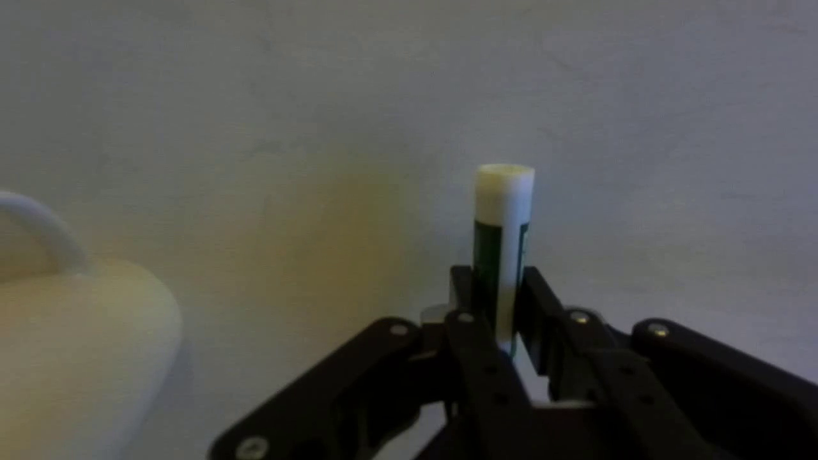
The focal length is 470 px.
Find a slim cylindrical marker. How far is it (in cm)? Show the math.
Pixel: (503, 179)
Endpoints: (473, 255), (523, 260)
Size in the image = √((523 − 473)² + (260 − 255)²) = 50 px
Physical size ≈ 1.6 cm
Distance = focal length × physical size ÷ size in the image = 470 × 1.6 ÷ 50 = 15.0 cm
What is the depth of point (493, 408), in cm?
8.6
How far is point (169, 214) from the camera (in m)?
0.185
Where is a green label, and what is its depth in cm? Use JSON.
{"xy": [487, 232], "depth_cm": 14.8}
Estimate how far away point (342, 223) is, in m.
0.183
